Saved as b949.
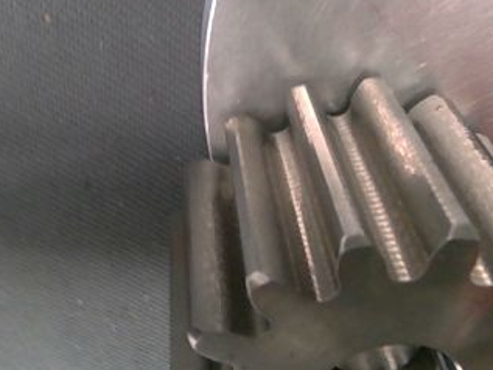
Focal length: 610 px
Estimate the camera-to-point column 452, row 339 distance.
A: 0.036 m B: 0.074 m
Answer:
B
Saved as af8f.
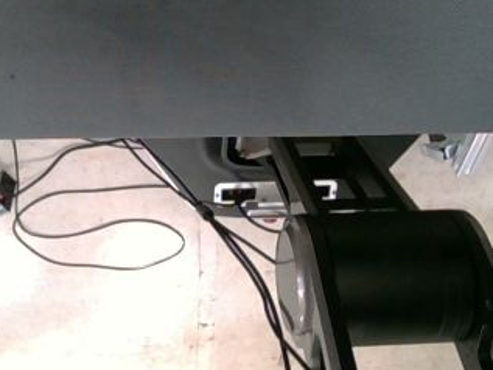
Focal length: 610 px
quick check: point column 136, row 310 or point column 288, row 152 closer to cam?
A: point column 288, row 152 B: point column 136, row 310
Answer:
A
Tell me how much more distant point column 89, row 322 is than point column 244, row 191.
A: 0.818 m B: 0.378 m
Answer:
A
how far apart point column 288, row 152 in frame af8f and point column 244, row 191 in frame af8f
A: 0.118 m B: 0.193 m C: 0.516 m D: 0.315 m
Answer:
D
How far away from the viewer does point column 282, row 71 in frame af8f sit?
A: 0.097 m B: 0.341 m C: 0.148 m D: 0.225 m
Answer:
D
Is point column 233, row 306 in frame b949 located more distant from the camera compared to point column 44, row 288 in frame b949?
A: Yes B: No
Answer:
B
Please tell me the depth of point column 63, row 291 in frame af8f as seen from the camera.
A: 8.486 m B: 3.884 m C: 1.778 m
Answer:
C
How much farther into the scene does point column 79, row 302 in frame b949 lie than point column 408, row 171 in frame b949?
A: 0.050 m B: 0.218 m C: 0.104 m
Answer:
A
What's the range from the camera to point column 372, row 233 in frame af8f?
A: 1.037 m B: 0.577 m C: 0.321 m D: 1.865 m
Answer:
B
